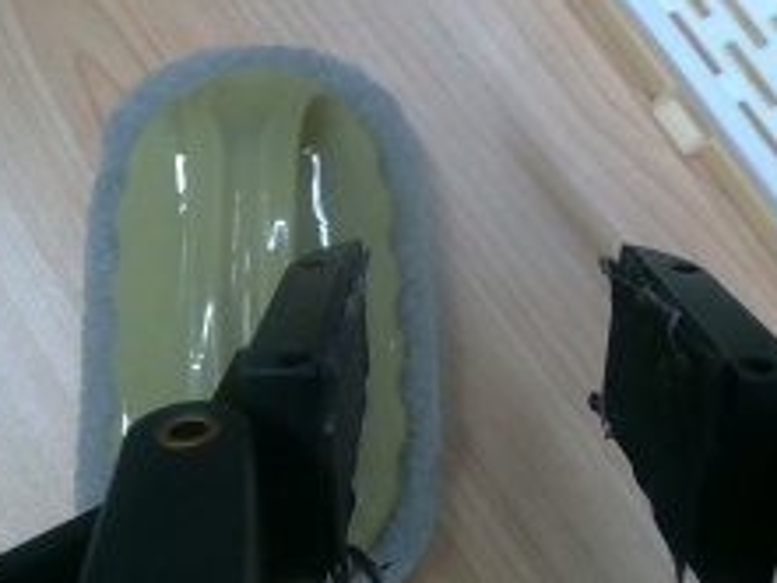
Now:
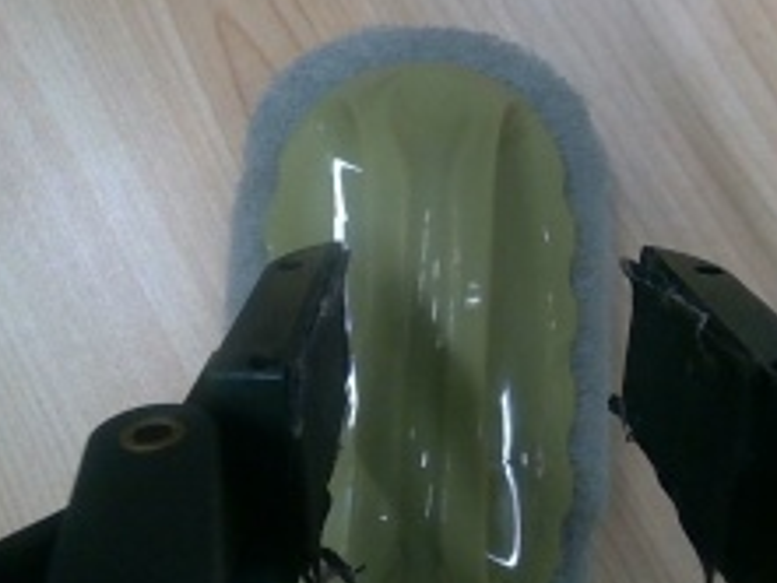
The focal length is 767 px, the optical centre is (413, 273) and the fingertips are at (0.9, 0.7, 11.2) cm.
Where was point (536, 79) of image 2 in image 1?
[352, 82]
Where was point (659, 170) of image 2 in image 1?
[476, 163]
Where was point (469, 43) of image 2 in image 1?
[293, 57]
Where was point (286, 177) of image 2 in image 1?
[133, 176]
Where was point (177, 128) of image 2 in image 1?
[42, 152]
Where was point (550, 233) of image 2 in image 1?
[367, 208]
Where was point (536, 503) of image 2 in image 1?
[370, 439]
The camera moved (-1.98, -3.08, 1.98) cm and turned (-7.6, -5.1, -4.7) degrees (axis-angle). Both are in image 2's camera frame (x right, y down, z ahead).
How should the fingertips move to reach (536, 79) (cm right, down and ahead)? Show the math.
In image 1: (352, 82)
Lens distortion: small
With the camera's turn undone = (352, 82) rotated by (7.6, 5.1, 4.7) degrees = (440, -32)
Parallax in y = -32 - 79 = -111 px
Pixels from centre = -32 - 273 = -305 px
Depth = (focal length * move down - pixels from centre * move ahead) / parallax = (767 * (-3.08) - (-305) * 1.98) / (-111) = (-2362.36 - (-603.9)) / (-111) = -1758.46 / (-111) = 15.8 cm
Right of the camera = (x - centre x) * depth / focal length = (536 - 413) * 15.8 / 767 = 2.5 cm
Down from the camera = (y - centre y) * depth / focal length = (79 - 273) * 15.8 / 767 = -4.0 cm
Offset = (right, down, depth) - fingertips = (2.5, -4.0, 15.8) - (0.9, 0.7, 11.2) = (1.6, -4.7, 4.6) cm
Between the fingers? no
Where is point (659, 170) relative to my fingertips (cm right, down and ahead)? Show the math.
In image 1: (476, 163)
Lens distortion: small
With the camera's turn undone = (476, 163) rotated by (7.6, 5.1, 4.7) degrees = (562, 63)
Parallax in y = 63 - 170 = -107 px
Pixels from centre = 63 - 273 = -210 px
Depth = (focal length * move down - pixels from centre * move ahead) / parallax = (767 * (-3.08) - (-210) * 1.98) / (-107) = (-2362.36 - (-415.8)) / (-107) = -1946.56 / (-107) = 18.2 cm
Right of the camera = (x - centre x) * depth / focal length = (659 - 413) * 18.2 / 767 = 5.8 cm
Down from the camera = (y - centre y) * depth / focal length = (170 - 273) * 18.2 / 767 = -2.4 cm
Offset = (right, down, depth) - fingertips = (5.8, -2.4, 18.2) - (0.9, 0.7, 11.2) = (4.9, -3.1, 7.0) cm
Between the fingers? no
